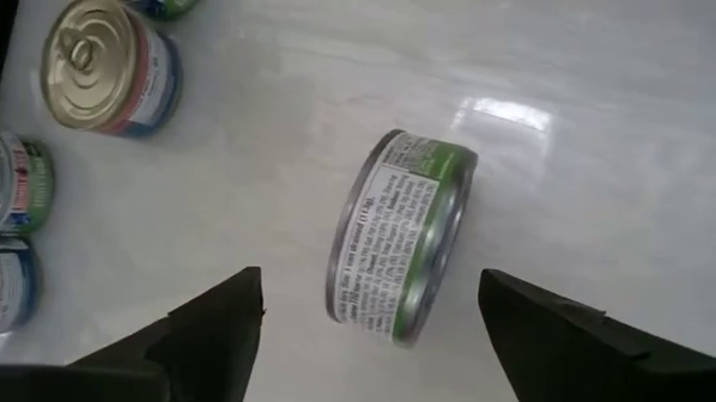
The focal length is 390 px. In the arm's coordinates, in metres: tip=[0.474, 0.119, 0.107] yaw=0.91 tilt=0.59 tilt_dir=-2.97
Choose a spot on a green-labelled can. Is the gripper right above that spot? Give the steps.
Green-labelled can: pixel (402, 239)
Going straight down, the gripper lands at: (400, 272)
Gap right in the image ≈ 0.001 m
Gap up in the image ≈ 0.011 m
Image right, in the arm's axes = (cos(yaw), sin(yaw)) = (cos(0.91), sin(0.91)) = (0.614, 0.790)
Image up, in the arm's axes = (-sin(yaw), cos(yaw)) = (-0.790, 0.614)
Move = gap right × image right + gap up × image up = 0.001 × (0.614, 0.790) + 0.011 × (-0.790, 0.614) = (-0.008, 0.008) m
New position = tip + move = (0.474, 0.119) + (-0.008, 0.008) = (0.466, 0.127) m
Length of the move = √((-0.008)² + 0.008²) = 0.011 m
Lined up (within 0.02 m)? 0.011 < 0.02, so yes
